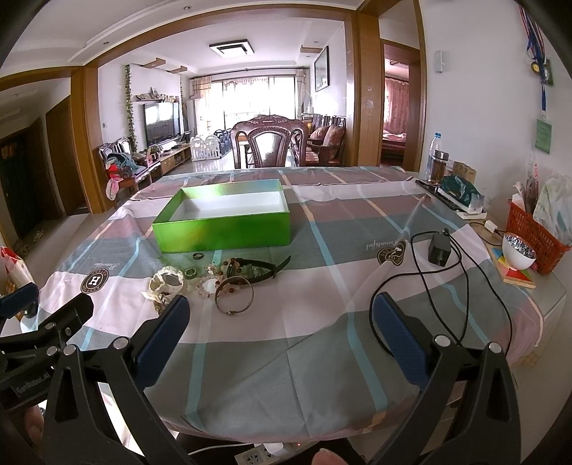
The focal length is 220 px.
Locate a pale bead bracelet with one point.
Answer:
[207, 288]

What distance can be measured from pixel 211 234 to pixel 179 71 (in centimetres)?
574.2

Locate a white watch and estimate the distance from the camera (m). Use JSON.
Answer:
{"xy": [167, 281], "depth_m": 0.327}

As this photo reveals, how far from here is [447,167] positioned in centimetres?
74.7

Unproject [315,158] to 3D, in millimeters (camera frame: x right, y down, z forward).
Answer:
(437, -989, 2788)

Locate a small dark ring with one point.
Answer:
[197, 256]

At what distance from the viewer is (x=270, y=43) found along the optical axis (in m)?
3.143

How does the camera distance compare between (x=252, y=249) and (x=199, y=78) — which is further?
(x=199, y=78)

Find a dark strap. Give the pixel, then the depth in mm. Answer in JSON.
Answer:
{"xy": [263, 268], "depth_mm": 371}

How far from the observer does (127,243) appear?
0.451 m

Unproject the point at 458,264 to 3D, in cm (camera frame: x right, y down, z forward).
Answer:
(37.2, 6.8, 35.4)

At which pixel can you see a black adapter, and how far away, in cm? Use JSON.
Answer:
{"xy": [440, 249], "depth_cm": 34.8}

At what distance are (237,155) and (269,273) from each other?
40.42 inches

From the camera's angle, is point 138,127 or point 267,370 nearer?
point 267,370

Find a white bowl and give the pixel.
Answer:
(518,252)

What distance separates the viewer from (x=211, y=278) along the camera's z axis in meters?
0.358

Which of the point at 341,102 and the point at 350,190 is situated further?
the point at 341,102

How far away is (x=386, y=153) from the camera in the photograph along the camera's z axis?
133.63 inches

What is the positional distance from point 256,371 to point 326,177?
0.727 metres

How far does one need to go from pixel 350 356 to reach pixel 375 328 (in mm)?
56

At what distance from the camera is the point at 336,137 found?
8.574 ft

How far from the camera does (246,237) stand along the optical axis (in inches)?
16.49

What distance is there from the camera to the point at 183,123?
493.4 centimetres
